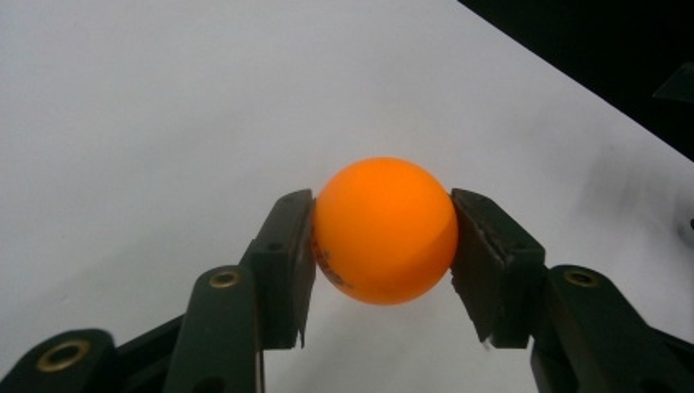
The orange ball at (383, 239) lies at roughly 0.073 m from the camera.
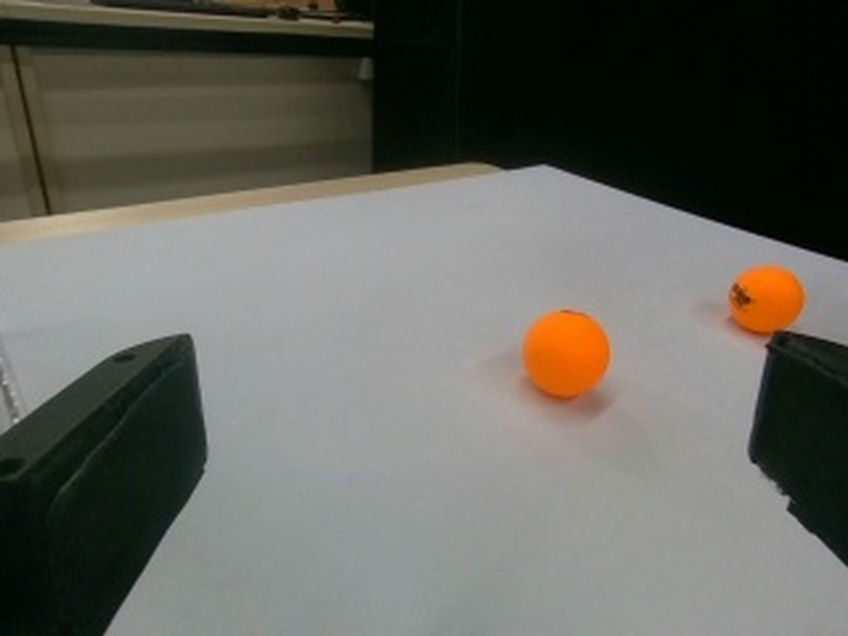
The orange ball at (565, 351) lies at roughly 0.253 m from the camera.
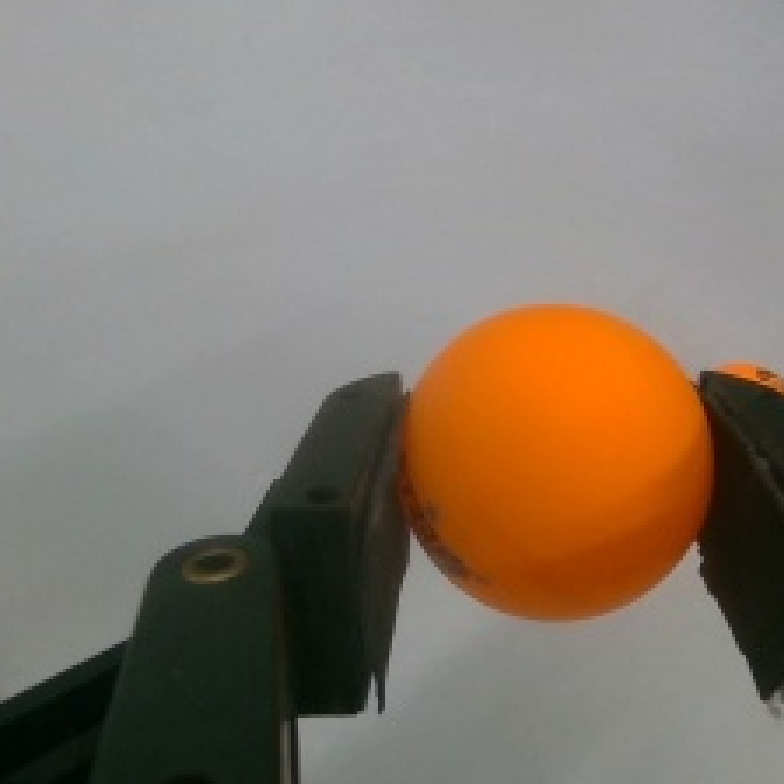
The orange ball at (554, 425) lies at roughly 0.072 m from the camera.
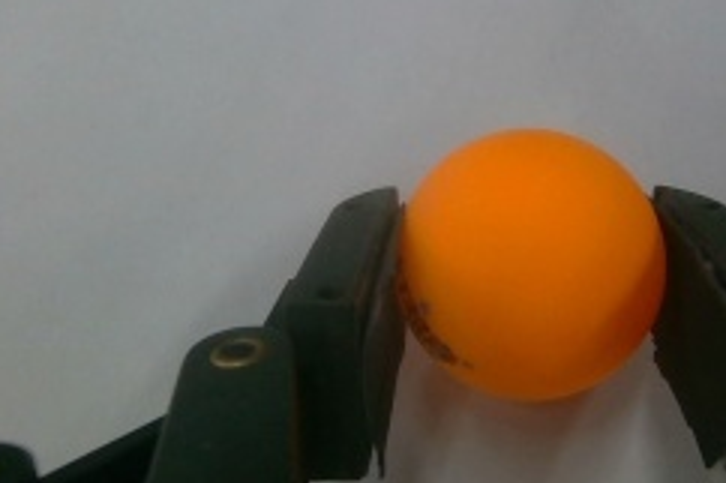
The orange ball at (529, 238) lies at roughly 0.072 m from the camera.
